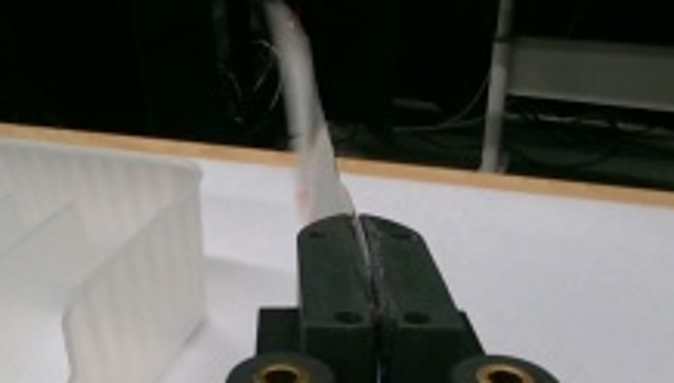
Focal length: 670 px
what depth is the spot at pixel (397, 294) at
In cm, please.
8.5 centimeters
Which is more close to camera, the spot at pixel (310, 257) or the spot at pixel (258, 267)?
the spot at pixel (310, 257)
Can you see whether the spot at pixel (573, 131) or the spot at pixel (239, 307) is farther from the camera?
the spot at pixel (573, 131)
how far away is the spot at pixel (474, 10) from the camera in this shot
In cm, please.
195.9 centimeters
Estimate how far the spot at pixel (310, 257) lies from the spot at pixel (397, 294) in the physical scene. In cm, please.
1.7 centimeters
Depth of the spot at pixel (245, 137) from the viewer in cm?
199.2 centimeters
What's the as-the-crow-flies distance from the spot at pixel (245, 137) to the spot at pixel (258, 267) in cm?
159.9 centimeters
